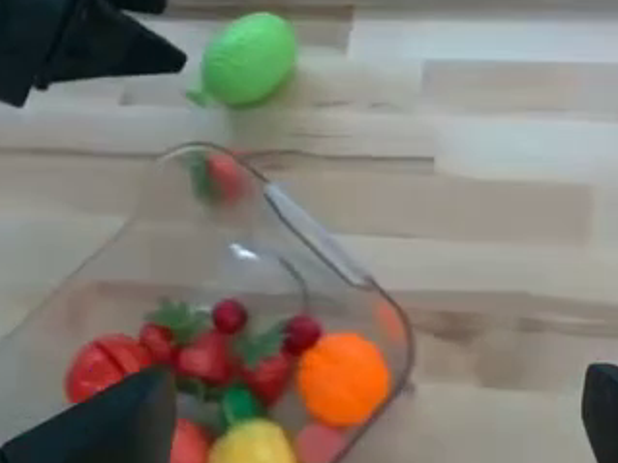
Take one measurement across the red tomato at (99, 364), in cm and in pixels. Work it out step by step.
Physical size ≈ 4.5 cm
Edges: (66, 383), (139, 343)
Apparent size = √((139 − 66)² + (383 − 343)²) = 83 px
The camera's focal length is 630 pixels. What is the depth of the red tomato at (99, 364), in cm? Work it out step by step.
Depth = focal length × physical size / apparent size = 630 × 4.5 / 83 = 34.2 cm
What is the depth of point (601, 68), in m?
0.410
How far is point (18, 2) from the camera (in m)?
0.242
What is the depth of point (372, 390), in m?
0.343
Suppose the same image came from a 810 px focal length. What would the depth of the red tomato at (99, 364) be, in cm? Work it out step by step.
Depth = focal length × physical size / apparent size = 810 × 4.5 / 83 = 43.9 cm
